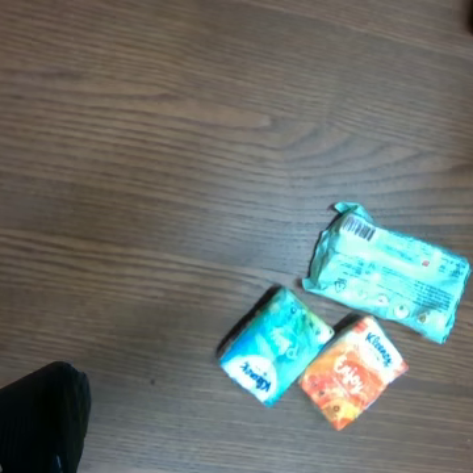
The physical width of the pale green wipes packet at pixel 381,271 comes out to 6.5 centimetres.
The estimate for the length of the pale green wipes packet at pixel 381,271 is 11.7 centimetres.
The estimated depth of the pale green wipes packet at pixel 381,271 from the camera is 32.9 centimetres.
